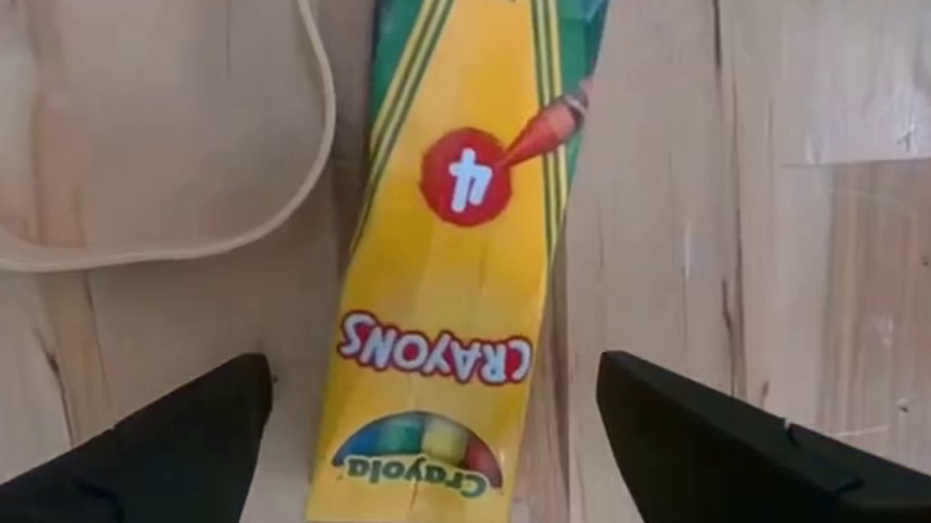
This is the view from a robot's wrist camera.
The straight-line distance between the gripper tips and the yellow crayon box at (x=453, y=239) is three centimetres.
